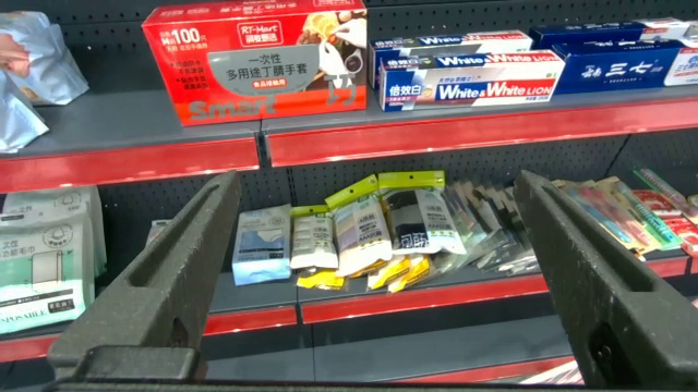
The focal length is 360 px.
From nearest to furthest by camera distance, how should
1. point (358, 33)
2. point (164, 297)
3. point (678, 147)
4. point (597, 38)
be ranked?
point (164, 297), point (358, 33), point (597, 38), point (678, 147)

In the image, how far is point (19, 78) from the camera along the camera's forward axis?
450mm

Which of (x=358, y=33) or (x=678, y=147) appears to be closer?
(x=358, y=33)

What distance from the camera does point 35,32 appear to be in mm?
444

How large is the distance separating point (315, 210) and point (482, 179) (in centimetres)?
43.8

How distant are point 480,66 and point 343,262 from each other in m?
0.454

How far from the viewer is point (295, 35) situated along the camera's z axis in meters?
0.386

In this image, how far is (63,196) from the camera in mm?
764

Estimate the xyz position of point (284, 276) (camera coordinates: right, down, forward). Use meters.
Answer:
(-0.128, 0.161, 0.739)

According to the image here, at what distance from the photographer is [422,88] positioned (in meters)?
0.432

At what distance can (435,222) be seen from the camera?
72.3cm

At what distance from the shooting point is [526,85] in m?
0.443

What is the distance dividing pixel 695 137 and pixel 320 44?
1096 mm

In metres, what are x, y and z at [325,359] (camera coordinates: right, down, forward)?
(-0.059, 0.458, 1.012)

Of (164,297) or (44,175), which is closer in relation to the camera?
(164,297)

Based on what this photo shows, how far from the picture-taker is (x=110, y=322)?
0.070 metres

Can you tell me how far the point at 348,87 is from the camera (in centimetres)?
43.3

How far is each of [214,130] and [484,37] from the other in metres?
0.383

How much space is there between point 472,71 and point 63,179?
1.651ft

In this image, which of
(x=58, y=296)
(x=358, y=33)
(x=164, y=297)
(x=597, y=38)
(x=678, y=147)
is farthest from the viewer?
(x=678, y=147)

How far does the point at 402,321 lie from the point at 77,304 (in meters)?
0.777

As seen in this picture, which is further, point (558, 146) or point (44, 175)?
point (558, 146)

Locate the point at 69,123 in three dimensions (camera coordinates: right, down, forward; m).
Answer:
(-0.355, -0.097, 0.455)
